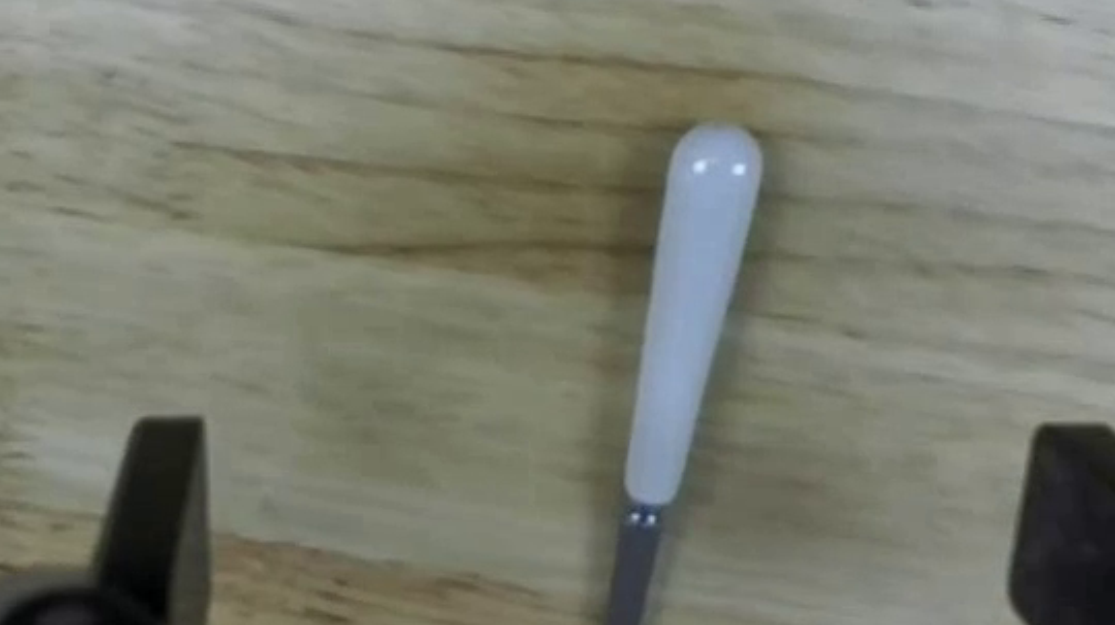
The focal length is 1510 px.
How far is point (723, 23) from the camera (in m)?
0.233
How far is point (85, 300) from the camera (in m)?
0.252
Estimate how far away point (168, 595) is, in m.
0.126
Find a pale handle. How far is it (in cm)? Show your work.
Pixel: (711, 194)
Endpoints: (649, 503), (725, 125)
Size in the image = √((725 − 649)² + (503 − 125)²) = 386 px
True size ≈ 6.1 cm
Depth = focal length × true size / size in the image = 1510 × 6.1 / 386 = 23.9 cm
